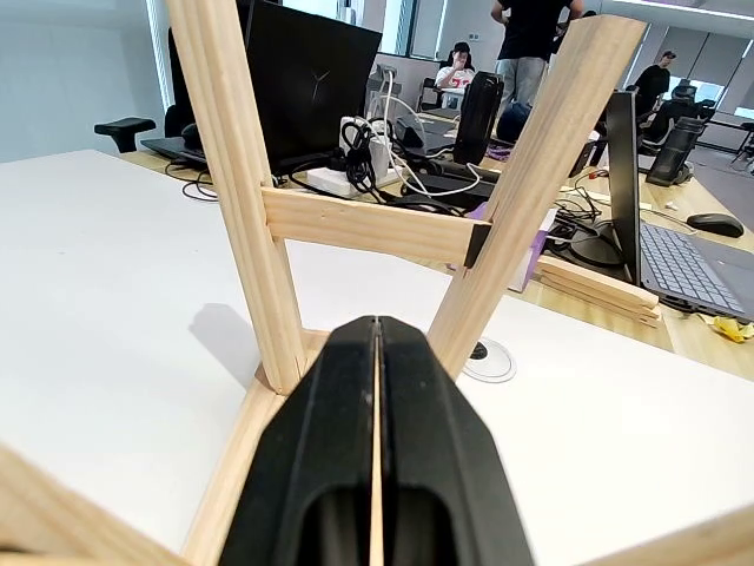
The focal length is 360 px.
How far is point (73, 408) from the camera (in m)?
0.22
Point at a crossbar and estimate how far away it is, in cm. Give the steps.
Position in the image: (364, 226)
Endpoints: (266, 212), (467, 244)
Size in pixels = √((467 − 266)² + (244 − 212)²) = 204 px
Physical size ≈ 10.2 cm
Depth = focal length × physical size / size in pixels = 360 × 10.2 / 204 = 18.0 cm
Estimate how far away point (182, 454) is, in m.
0.21
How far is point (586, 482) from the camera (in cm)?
22.9
